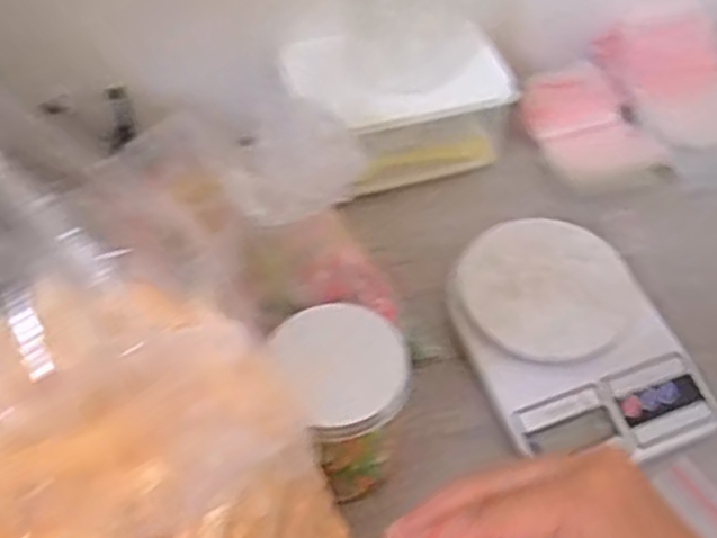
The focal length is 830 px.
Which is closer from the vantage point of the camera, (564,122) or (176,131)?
(176,131)

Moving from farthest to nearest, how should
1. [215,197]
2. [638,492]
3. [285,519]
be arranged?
[215,197]
[285,519]
[638,492]

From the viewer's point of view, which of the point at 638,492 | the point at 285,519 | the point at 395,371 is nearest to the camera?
the point at 638,492

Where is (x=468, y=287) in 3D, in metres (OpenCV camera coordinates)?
(0.085, 0.014, 0.636)

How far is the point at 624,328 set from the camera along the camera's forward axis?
0.62 metres

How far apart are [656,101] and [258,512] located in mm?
597

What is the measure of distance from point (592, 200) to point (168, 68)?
387 millimetres

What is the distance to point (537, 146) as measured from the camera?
807 millimetres

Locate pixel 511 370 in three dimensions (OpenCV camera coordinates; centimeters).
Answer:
(11.3, 7.4, 60.7)

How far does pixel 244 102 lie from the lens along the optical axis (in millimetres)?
743

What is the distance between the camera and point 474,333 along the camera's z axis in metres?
0.63

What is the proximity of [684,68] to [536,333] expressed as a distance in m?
0.36

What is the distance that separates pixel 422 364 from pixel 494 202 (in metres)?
0.25

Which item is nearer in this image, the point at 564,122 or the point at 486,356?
the point at 486,356

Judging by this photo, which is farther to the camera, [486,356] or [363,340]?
[486,356]

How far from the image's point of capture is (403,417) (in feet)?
2.02

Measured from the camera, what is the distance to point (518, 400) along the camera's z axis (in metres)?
0.60

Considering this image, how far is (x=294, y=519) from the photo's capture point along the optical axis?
1.409ft

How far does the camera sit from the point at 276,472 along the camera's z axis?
1.326 ft

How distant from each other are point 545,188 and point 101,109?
15.64 inches

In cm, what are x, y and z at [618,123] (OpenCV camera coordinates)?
(25.9, -14.5, 80.1)

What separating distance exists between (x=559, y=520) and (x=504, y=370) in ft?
1.11

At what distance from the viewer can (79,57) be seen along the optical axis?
70.4 centimetres
